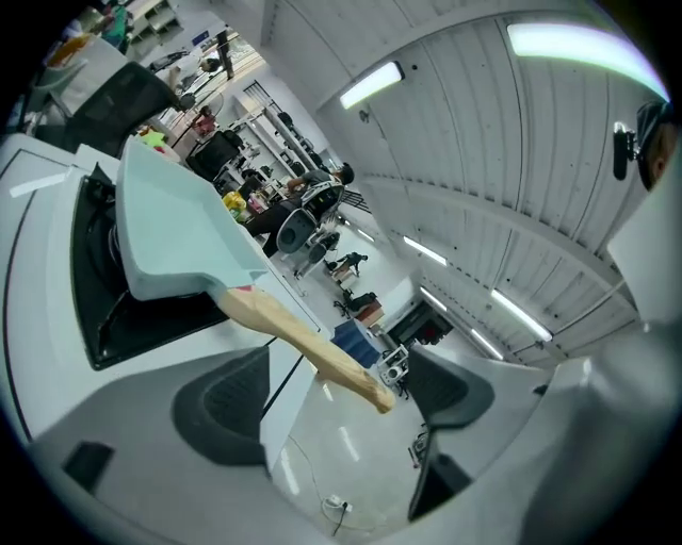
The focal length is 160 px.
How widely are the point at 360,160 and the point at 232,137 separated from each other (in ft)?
8.598

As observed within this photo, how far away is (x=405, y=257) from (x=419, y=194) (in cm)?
245.0

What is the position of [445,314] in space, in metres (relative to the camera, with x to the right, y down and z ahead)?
(3.115, 1.270, 4.227)

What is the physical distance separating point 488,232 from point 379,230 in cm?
313.3

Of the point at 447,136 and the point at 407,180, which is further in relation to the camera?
the point at 407,180

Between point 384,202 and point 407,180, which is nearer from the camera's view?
point 407,180

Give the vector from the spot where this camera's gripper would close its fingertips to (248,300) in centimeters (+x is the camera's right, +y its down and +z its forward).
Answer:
(-7.8, -3.2, 0.2)

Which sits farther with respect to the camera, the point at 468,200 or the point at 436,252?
the point at 436,252

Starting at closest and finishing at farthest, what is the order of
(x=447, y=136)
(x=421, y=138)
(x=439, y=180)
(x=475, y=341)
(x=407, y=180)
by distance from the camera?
(x=447, y=136), (x=421, y=138), (x=439, y=180), (x=407, y=180), (x=475, y=341)

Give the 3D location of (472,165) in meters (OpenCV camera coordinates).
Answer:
(1.542, -1.257, 1.370)

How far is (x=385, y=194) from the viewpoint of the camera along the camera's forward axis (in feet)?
11.668

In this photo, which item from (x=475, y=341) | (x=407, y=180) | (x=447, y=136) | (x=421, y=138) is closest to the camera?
(x=447, y=136)

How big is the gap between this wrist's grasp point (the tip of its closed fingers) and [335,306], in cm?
417.1

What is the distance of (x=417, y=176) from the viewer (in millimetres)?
2318

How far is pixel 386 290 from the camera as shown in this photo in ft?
14.580

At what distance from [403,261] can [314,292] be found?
8.847 feet

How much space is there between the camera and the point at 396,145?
2103mm

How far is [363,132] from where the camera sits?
239.0cm

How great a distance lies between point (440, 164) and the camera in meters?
1.758

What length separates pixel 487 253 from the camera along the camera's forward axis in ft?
6.933

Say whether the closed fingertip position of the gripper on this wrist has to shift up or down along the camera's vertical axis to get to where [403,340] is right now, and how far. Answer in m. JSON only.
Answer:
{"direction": "down", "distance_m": 2.026}

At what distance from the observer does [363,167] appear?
11.160 feet

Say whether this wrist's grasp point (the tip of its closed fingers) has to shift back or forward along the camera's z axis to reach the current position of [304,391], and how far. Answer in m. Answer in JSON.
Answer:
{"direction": "forward", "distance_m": 0.158}

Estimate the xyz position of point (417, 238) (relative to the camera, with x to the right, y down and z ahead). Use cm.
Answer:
(193.9, -84.9, 385.1)

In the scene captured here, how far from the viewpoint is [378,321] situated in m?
4.705

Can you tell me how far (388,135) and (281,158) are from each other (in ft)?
6.231

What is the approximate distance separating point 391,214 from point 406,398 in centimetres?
452.8
